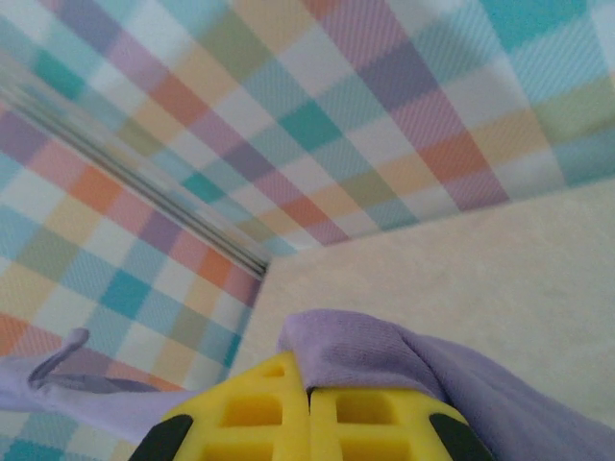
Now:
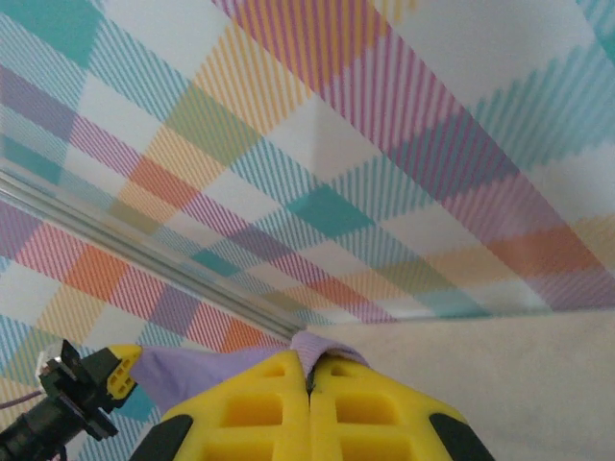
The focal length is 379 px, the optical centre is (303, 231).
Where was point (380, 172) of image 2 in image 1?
[350, 87]
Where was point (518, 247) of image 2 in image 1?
[438, 152]
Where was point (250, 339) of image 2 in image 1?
[222, 267]
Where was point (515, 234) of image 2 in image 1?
[436, 140]
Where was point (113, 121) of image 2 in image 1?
[153, 38]
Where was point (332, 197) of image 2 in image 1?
[314, 110]
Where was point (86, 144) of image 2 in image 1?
[119, 59]
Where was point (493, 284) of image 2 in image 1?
[422, 191]
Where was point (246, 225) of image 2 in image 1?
[240, 141]
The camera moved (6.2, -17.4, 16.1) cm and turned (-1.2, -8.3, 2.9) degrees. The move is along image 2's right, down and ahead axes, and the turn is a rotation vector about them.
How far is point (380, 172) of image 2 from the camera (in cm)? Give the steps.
In image 1: (350, 87)
Lens distortion: small
Without the rotation = (350, 87) rotated by (1.2, 8.3, -2.9) degrees = (400, 70)
Shift in y = 70 - 172 = -102 px
Pixels from centre = 70 - 231 = -161 px
Depth = (focal length * move down - pixels from centre * move ahead) / shift = (379 * (-17.4) - (-161) * 16.1) / (-102) = (-6594.6 - (-2592.1)) / (-102) = -4002.5 / (-102) = 39.2 cm
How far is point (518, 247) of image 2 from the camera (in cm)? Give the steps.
In image 1: (438, 152)
Lens distortion: small
Without the rotation = (438, 152) rotated by (1.2, 8.3, -2.9) degrees = (500, 130)
Shift in y = 130 - 247 = -117 px
Pixels from centre = 130 - 231 = -101 px
Depth = (focal length * move down - pixels from centre * move ahead) / shift = (379 * (-17.4) - (-101) * 16.1) / (-117) = (-6594.6 - (-1626.1)) / (-117) = -4968.5 / (-117) = 42.5 cm
